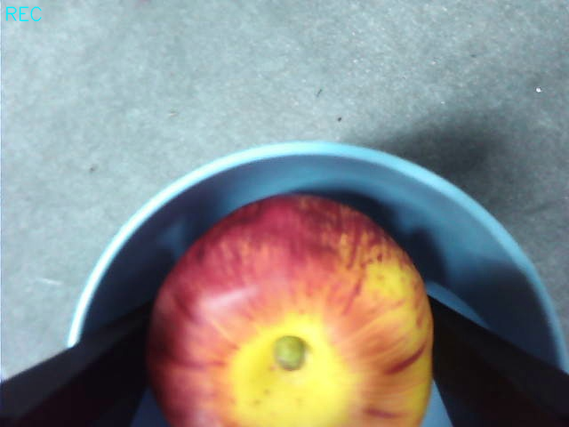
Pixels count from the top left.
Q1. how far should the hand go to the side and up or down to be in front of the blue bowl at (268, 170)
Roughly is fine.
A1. Slide 1 centimeter to the left and 4 centimeters up.

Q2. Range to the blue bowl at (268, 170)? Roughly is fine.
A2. Around 10 centimeters.

